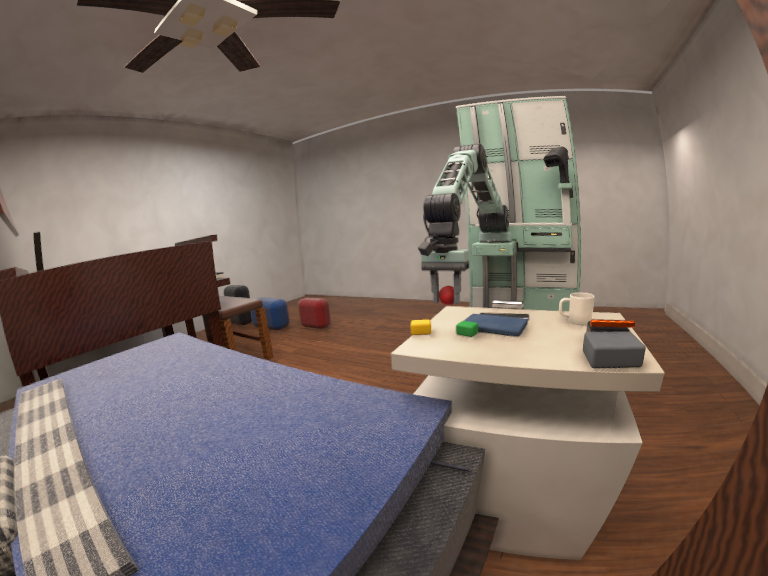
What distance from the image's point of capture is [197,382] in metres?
0.98

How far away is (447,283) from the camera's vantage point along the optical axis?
4.47 metres

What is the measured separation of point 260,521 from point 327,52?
3.36m

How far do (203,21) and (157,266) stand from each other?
1.62m

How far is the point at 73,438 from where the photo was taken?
1.590ft

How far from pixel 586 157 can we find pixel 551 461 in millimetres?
3978

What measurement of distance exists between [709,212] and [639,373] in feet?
9.59

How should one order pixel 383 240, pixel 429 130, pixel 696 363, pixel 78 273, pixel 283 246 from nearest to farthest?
pixel 78 273 < pixel 696 363 < pixel 429 130 < pixel 383 240 < pixel 283 246

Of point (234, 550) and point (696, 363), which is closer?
point (234, 550)

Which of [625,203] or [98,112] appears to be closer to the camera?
[98,112]

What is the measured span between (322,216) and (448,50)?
11.650ft

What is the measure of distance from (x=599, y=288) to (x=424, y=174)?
116.44 inches

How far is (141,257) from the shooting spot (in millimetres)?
1644

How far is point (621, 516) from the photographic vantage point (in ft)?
2.38

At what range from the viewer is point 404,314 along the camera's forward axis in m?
3.99

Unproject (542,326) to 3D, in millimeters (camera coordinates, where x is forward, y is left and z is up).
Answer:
(884, -502, -122)

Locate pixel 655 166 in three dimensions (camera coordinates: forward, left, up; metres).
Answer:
(2.691, -3.542, 1.585)

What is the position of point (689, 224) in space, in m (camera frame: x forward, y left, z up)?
(2.128, -3.330, 0.692)

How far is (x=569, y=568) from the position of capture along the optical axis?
0.60 meters

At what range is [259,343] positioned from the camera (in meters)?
3.20

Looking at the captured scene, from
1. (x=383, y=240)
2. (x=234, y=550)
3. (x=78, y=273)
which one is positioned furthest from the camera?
(x=383, y=240)

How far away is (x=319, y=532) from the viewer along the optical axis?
406 millimetres
